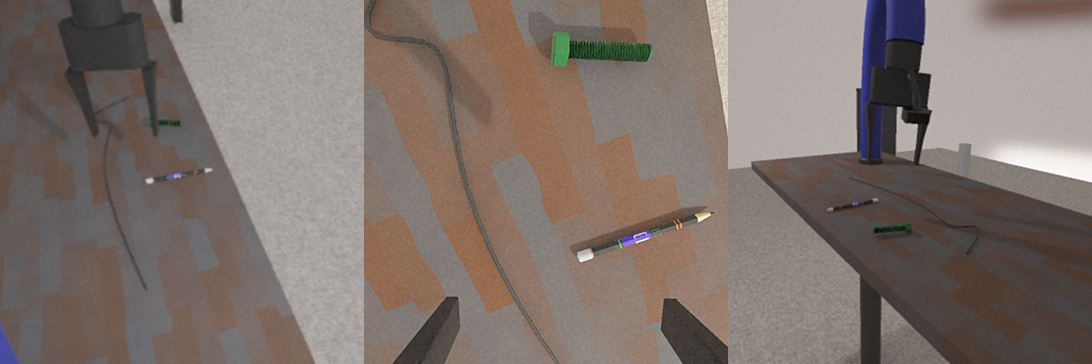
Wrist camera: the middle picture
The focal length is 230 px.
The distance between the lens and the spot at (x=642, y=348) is 0.240 meters.
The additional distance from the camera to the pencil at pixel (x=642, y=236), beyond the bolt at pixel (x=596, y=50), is 0.040 meters.
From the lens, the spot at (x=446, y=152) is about 0.182 meters away.
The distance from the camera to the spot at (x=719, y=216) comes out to 0.214 meters.
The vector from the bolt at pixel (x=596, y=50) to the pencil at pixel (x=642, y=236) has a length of 0.152 meters.
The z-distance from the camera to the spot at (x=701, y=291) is 0.230 meters.
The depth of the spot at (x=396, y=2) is 0.158 meters.
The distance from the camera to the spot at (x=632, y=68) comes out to 0.181 meters.
